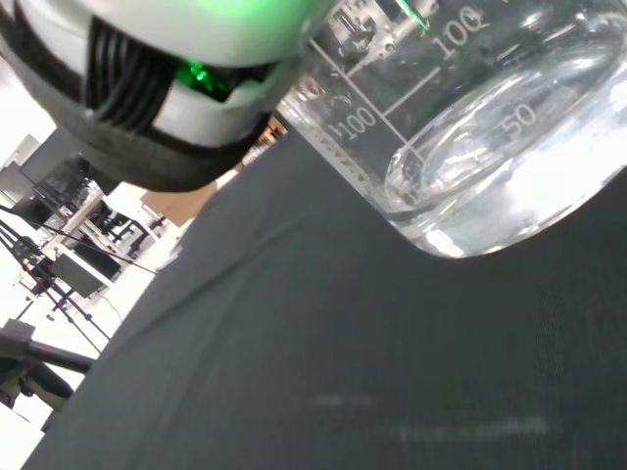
<question>Verify: the spot at (159, 352) has smaller depth from the camera than the spot at (235, 350).</question>
<answer>no</answer>
<question>Verify: the spot at (289, 160) has smaller depth from the camera than the spot at (78, 314).</question>
<answer>yes</answer>
<question>Verify: the spot at (1, 168) has smaller depth from the camera than the spot at (444, 351).</question>
<answer>no</answer>
<question>What distance separates the spot at (1, 168) from the spot at (78, 314)?</question>
<answer>1640 mm</answer>
<question>The spot at (289, 160) and the spot at (235, 350): distance?</question>
<answer>329 mm</answer>
